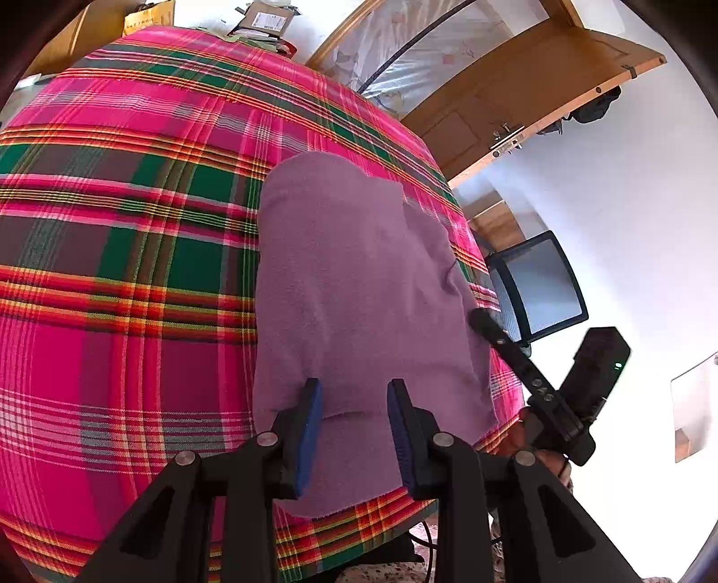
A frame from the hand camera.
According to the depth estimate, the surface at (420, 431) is 84 millimeters from the camera.
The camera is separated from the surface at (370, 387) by 140 millimeters.
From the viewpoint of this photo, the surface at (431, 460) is 72 millimeters away.
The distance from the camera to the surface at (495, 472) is 66 millimeters.
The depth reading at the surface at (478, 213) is 1277 millimeters.
